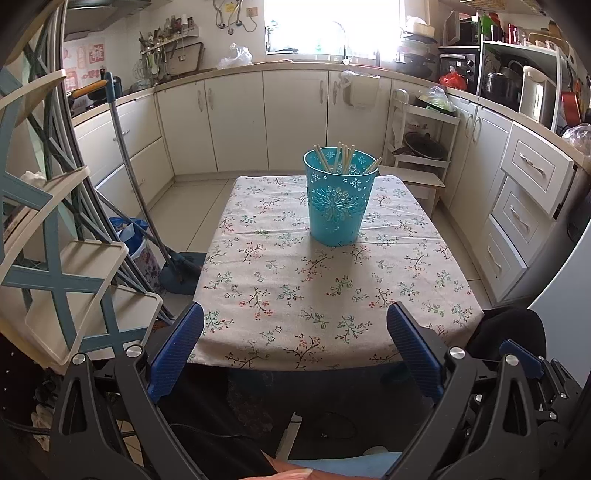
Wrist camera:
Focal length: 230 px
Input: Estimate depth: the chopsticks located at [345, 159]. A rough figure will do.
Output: Roughly 42 centimetres.
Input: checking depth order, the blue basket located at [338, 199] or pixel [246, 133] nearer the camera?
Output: The blue basket located at [338, 199].
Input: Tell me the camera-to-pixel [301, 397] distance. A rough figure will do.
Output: Roughly 56 centimetres.
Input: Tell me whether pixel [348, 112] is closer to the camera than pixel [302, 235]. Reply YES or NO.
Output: NO.
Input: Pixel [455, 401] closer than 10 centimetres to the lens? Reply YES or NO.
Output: YES.
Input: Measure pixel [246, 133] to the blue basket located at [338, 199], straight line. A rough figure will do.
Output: Roughly 119 centimetres.
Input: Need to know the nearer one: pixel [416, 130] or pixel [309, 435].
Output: Pixel [309, 435].
